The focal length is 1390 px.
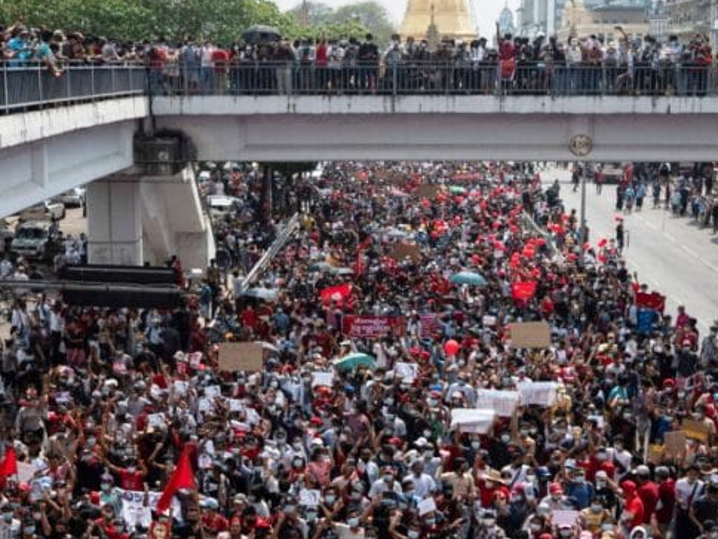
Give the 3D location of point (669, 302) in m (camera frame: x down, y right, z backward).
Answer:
(0.88, 8.37, -37.03)

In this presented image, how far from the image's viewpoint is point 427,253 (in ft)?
119

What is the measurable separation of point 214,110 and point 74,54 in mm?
3940

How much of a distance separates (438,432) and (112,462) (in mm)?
4508

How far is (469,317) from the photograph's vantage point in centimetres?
2735

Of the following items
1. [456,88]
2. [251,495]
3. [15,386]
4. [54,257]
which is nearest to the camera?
[251,495]

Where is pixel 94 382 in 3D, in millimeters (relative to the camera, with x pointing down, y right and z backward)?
(1887, -4412, -23362)

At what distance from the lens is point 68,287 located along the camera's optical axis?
16378mm

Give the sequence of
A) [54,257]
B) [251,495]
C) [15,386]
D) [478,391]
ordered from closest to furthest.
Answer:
[251,495]
[478,391]
[15,386]
[54,257]

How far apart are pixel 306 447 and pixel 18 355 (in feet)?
35.0

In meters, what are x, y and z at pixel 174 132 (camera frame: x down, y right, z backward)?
(-3.01, -4.07, -31.08)

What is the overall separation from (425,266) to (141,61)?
27.2ft

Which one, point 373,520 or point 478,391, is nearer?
point 373,520

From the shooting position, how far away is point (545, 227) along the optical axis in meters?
47.6

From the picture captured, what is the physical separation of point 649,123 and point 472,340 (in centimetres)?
847

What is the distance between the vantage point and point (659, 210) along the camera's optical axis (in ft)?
212

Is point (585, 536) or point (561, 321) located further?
point (561, 321)

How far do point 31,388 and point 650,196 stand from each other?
5319cm

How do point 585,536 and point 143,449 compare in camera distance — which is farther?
point 143,449

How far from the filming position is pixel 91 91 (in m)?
25.6

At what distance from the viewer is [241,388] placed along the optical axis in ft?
67.9

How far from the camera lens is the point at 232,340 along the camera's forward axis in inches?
984

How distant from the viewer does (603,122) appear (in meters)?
30.7
